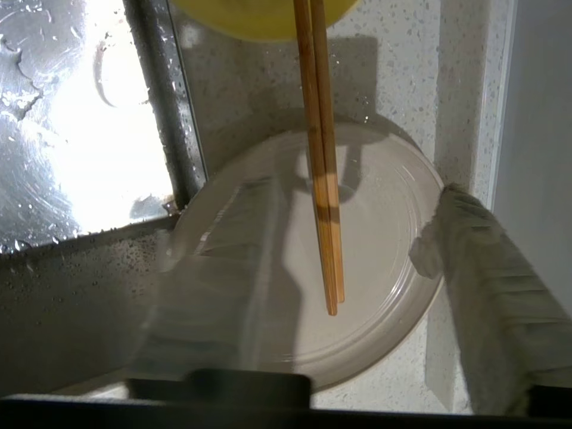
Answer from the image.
### Quick one: depth of the point at (351, 358)? Answer in centimetres. Digits only.
29.4

### How far away from the viewer does the plate located at (372, 238) sit? Answer in centimetres. Digits only.
26.8

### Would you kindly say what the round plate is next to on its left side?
The plate is next to a metal sink.

### Which is farther from the spot the photo was taken from, the point at (348, 342) or the point at (68, 73)?
point at (68, 73)

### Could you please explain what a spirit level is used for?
A spirit level is used to check whether a surface is perfectly horizontal or vertical.

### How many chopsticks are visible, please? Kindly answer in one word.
Two

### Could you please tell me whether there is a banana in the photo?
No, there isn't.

